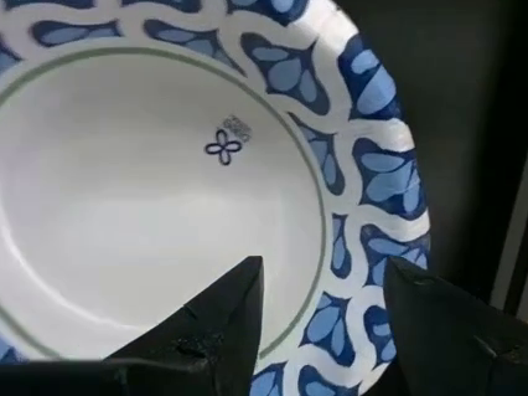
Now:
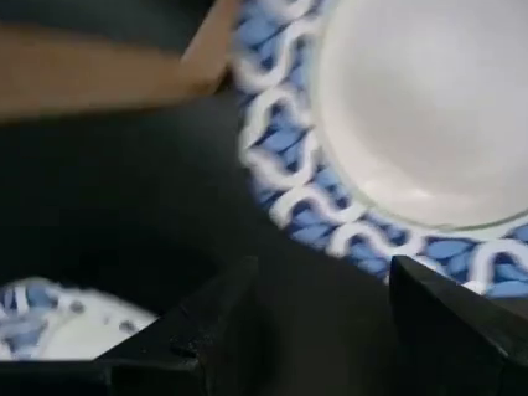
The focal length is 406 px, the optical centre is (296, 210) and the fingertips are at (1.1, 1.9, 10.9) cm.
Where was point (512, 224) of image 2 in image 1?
[301, 323]
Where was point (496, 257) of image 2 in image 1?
[299, 377]
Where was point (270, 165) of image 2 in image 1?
out of view
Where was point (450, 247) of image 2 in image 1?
[262, 387]
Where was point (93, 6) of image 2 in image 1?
out of view
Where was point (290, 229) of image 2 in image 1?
out of view
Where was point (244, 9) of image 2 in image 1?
out of view
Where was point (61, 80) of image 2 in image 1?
out of view
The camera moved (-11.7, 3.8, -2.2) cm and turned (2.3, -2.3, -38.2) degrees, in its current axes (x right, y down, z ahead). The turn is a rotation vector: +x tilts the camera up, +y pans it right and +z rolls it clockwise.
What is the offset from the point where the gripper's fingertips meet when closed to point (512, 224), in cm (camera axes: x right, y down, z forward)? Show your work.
In image 1: (301, 323)
Lens distortion: small
Corrected for the turn = (301, 323) rotated by (-2.3, 2.3, 38.2) degrees = (239, 323)
Parallax in x = 239 − 512 = -273 px
Pixels from centre = 239 − 296 = -57 px
Depth = (focal length × move right − pixels from centre × move ahead) ÷ parallax = (406 × (-11.7) − (-57) × (-2.2)) ÷ (-273) = (-4750.2 − 125.4) ÷ (-273) = -4875.6 ÷ (-273) = 17.9 cm
Right of the camera = (x − centre x) × depth ÷ focal length = (512 − 296) × 17.9 ÷ 406 = 9.5 cm
Down from the camera = (y − centre y) × depth ÷ focal length = (224 − 210) × 17.9 ÷ 406 = 0.6 cm
Offset = (right, down, depth) − fingertips = (9.5, 0.6, 17.9) − (1.1, 1.9, 10.9) = (8.4, -1.3, 7.0) cm
Between the fingers? no
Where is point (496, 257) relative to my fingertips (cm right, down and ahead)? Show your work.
In image 1: (299, 377)
Lens distortion: small
Corrected for the turn = (299, 377) rotated by (-2.3, 2.3, 38.2) degrees = (204, 365)
Parallax in x = 204 − 496 = -292 px
Pixels from centre = 204 − 296 = -92 px
Depth = (focal length × move right − pixels from centre × move ahead) ÷ parallax = (406 × (-11.7) − (-92) × (-2.2)) ÷ (-292) = (-4750.2 − 202.4) ÷ (-292) = -4952.6 ÷ (-292) = 17.0 cm
Right of the camera = (x − centre x) × depth ÷ focal length = (496 − 296) × 17.0 ÷ 406 = 8.4 cm
Down from the camera = (y − centre y) × depth ÷ focal length = (257 − 210) × 17.0 ÷ 406 = 2.0 cm
Offset = (right, down, depth) − fingertips = (8.4, 2.0, 17.0) − (1.1, 1.9, 10.9) = (7.3, 0.1, 6.1) cm
Between the fingers? no
